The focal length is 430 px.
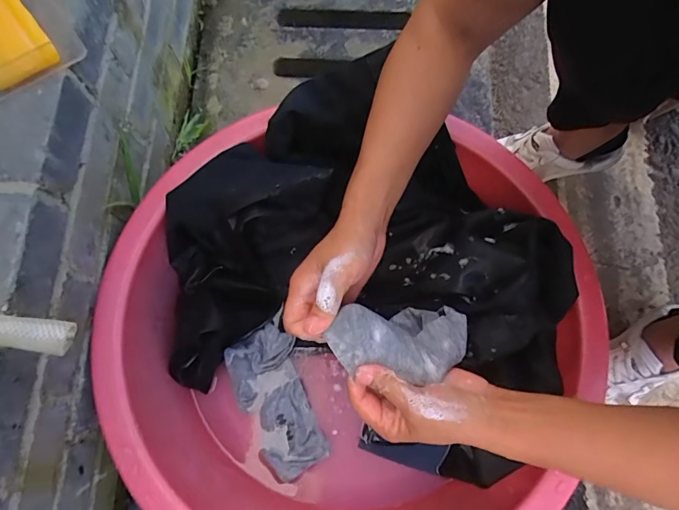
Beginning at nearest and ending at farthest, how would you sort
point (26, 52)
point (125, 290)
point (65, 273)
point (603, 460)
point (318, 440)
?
point (603, 460) → point (26, 52) → point (65, 273) → point (125, 290) → point (318, 440)

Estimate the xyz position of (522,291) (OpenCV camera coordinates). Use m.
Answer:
(0.173, 0.034, 0.406)

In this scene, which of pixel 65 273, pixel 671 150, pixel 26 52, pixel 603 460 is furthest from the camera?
pixel 671 150

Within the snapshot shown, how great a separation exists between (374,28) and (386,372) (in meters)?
0.63

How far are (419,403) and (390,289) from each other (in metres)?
0.18

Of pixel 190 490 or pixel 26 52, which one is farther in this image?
pixel 190 490

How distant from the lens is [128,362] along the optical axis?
466 mm

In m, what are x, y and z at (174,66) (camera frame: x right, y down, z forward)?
(-0.247, -0.282, 0.653)

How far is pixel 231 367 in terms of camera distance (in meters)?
0.55

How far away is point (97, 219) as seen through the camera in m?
0.47

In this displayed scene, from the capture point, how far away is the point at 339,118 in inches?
20.37

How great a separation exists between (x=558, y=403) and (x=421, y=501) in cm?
24.6

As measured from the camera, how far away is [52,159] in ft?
1.28

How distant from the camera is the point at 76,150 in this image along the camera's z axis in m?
0.43

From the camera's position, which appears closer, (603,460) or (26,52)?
(603,460)

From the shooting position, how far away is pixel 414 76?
0.38 meters

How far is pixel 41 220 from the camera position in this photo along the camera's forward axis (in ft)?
1.26

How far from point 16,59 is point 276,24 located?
0.47 meters

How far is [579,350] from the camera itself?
1.541ft

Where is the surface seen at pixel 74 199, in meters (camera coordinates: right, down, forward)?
(-0.262, -0.055, 0.433)

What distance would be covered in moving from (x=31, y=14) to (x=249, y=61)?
383 millimetres

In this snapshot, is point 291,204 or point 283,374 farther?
point 283,374

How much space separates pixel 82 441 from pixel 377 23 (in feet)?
2.44
